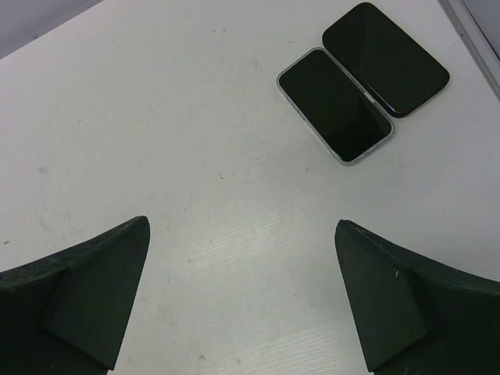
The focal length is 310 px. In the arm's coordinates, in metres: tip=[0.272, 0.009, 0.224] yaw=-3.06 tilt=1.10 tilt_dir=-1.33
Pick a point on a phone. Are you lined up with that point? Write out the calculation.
Phone: pixel (339, 111)
Where the gripper would land if lowered vertically: (301, 240)
Gap right in the picture ≈ 0.052 m
Gap up in the picture ≈ 0.151 m
Picture right, in the arm's axes = (cos(yaw), sin(yaw)) = (cos(-3.06), sin(-3.06)) = (-0.997, -0.082)
Picture up, in the arm's axes = (-sin(yaw), cos(yaw)) = (0.082, -0.997)
Move = gap right · picture right + gap up · picture up = 0.052 · (-0.997, -0.082) + 0.151 · (0.082, -0.997) = (-0.039, -0.155) m
Target = tip + move = (0.272, 0.009) + (-0.039, -0.155) = (0.233, -0.146) m
Distance to move = √((-0.039)² + (-0.155)²) = 0.160 m
Lined up (within 0.02 m)? 0.160 ≥ 0.02, so no
